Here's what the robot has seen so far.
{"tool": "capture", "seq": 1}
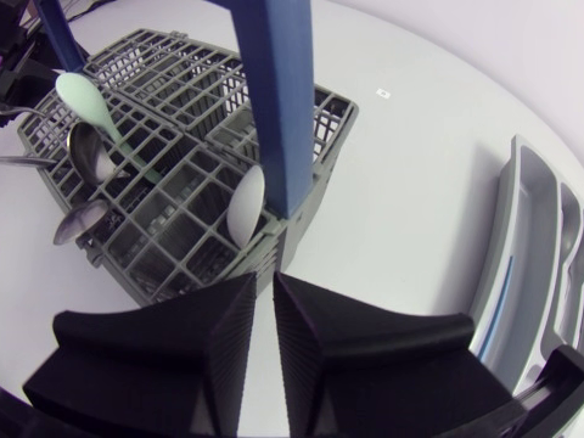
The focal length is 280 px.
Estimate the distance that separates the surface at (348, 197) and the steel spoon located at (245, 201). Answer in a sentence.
The distance of the surface at (348, 197) from the steel spoon located at (245, 201) is about 18.0 cm.
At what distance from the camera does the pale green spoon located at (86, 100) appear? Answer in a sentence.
The z-distance from the camera to the pale green spoon located at (86, 100) is 9.7 cm.
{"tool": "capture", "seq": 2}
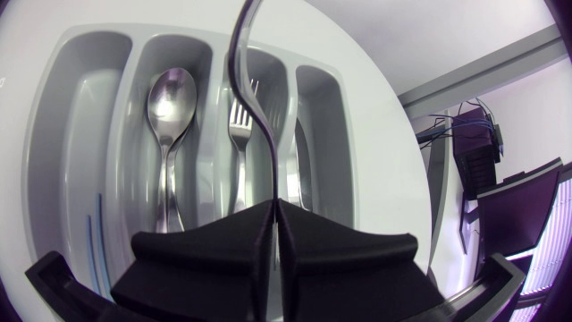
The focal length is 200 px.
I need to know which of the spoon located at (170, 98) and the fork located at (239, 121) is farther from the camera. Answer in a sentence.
Comparing the fork located at (239, 121) and the spoon located at (170, 98), the more distant object is the fork.
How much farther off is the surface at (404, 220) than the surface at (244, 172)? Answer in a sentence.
Subtracting the depth of the surface at (244, 172) from that of the surface at (404, 220) gives 12.9 cm.
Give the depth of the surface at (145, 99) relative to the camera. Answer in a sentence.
From the lens, the surface at (145, 99) is about 14.2 cm away.
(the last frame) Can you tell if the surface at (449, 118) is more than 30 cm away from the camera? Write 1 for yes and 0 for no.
1
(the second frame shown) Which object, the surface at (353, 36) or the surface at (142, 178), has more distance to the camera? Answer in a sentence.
Of the two, the surface at (353, 36) and the surface at (142, 178), the farther is the surface at (353, 36).
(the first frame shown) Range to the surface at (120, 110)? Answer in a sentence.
Looking through the camera, the surface at (120, 110) is about 13.6 cm away.
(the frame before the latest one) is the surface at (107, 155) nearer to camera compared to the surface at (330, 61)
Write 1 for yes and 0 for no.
1
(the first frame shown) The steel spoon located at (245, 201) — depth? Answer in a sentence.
The camera is separated from the steel spoon located at (245, 201) by 9.3 cm.
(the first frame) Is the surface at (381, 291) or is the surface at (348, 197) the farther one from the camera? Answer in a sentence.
Of the surface at (381, 291) and the surface at (348, 197), the more distant from the viewpoint is the surface at (348, 197).
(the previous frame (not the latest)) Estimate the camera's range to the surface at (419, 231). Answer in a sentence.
From the lens, the surface at (419, 231) is about 24.9 cm away.
